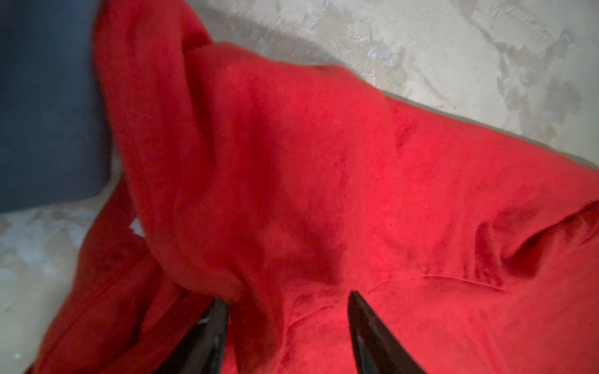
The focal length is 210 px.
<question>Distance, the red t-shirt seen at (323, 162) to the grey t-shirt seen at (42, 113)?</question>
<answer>Approximately 8.4 cm</answer>
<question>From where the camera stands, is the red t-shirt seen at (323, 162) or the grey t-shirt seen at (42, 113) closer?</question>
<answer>The grey t-shirt</answer>
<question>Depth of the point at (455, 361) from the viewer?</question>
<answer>Approximately 14.4 cm</answer>
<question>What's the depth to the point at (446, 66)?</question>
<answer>Approximately 14.5 cm</answer>
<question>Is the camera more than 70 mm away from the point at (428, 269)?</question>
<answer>Yes</answer>
